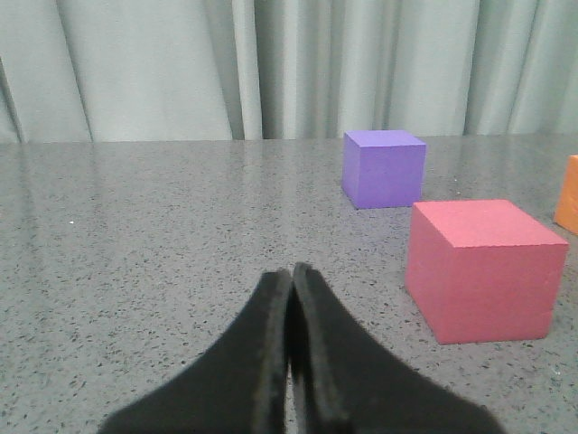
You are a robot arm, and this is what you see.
What's the range from the camera to the surface at <468, 203>? [centimeters] Format: JSON

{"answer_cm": 27.0}

quick check: the surface at <485, 73> or the surface at <85, 412> closer to cam? Format: JSON

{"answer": "surface at <85, 412>"}

Depth estimate for the surface at <333, 325>, please. [centimeters] Format: JSON

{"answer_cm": 8.7}

What's the length of the vector from the surface at <485, 73> to the surface at <85, 412>? [centimeters] Format: JSON

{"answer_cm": 66.6}

Which object, the surface at <5, 245> or the surface at <6, 315>, has more distance to the camera? Format: JSON

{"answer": "surface at <5, 245>"}

